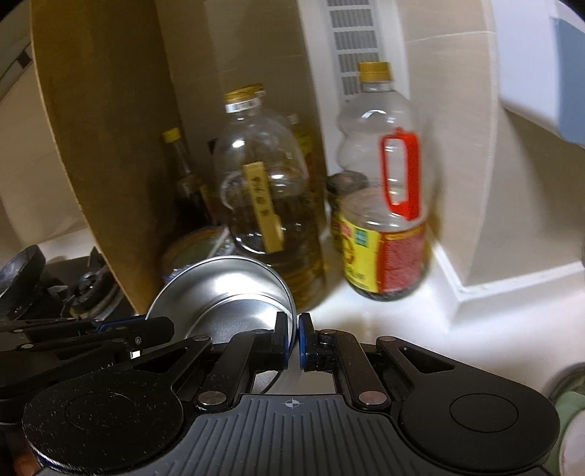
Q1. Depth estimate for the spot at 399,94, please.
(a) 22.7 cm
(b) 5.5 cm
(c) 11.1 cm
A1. (a)

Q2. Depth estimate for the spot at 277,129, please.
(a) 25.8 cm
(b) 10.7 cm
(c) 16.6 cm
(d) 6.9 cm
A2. (a)

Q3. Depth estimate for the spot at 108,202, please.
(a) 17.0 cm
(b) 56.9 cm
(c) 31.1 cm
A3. (c)

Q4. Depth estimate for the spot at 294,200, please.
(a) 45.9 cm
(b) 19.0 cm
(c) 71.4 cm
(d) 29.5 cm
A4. (d)

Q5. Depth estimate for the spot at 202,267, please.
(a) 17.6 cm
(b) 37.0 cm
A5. (a)

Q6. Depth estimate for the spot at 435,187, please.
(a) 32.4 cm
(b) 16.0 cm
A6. (a)

